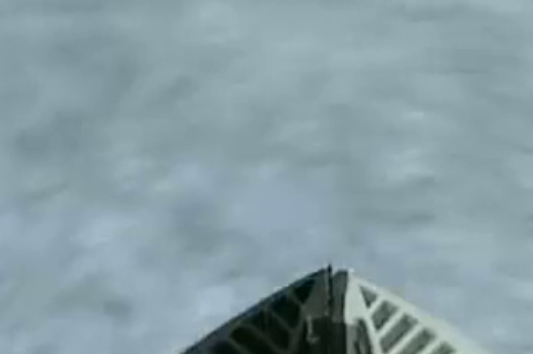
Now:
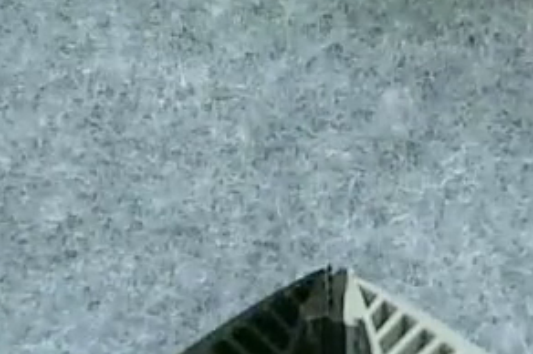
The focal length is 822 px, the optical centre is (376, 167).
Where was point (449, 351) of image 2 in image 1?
on the gripper
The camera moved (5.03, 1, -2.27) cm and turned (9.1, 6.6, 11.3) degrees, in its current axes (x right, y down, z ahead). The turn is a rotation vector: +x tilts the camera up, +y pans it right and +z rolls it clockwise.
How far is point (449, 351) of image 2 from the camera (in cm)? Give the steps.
In image 1: it moves with the camera, so can't triangulate
Depth ≈ 10.6 cm
